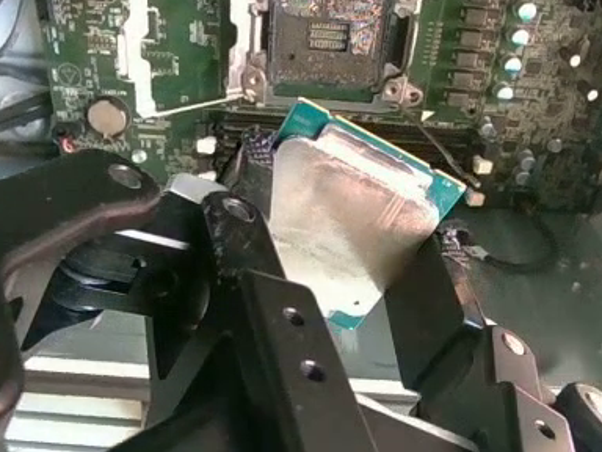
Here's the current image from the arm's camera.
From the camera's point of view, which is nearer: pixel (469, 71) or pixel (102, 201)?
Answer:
Pixel (102, 201)
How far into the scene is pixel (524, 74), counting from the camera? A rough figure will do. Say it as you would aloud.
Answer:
Twelve inches
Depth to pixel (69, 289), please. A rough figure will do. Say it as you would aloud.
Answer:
Four inches
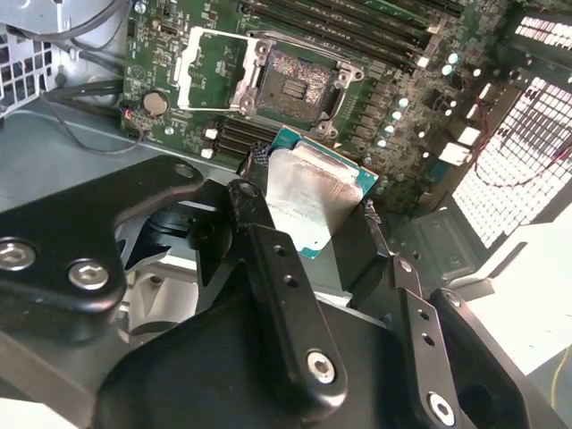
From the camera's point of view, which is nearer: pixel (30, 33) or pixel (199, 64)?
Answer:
Pixel (30, 33)
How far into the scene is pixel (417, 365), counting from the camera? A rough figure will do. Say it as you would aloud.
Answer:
Three inches
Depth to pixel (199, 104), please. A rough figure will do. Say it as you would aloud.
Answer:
Twelve inches
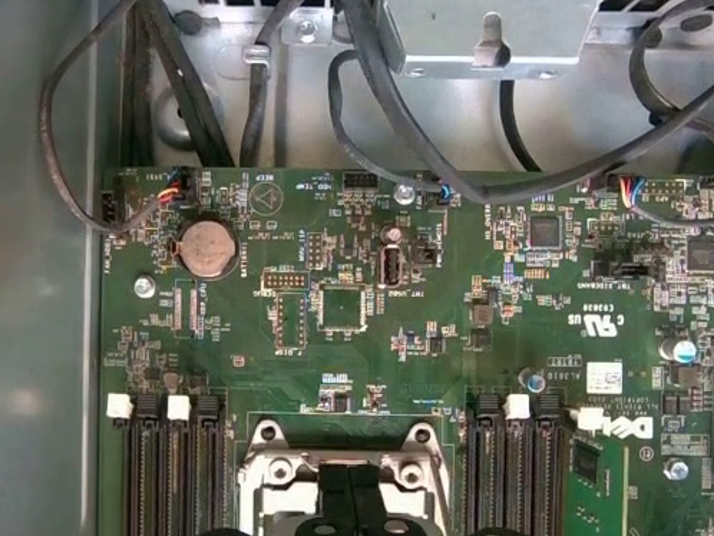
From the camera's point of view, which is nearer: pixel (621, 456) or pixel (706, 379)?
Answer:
Pixel (621, 456)
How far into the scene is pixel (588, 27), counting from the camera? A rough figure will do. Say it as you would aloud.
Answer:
Five inches
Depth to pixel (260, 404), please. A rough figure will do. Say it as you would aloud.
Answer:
Eight inches
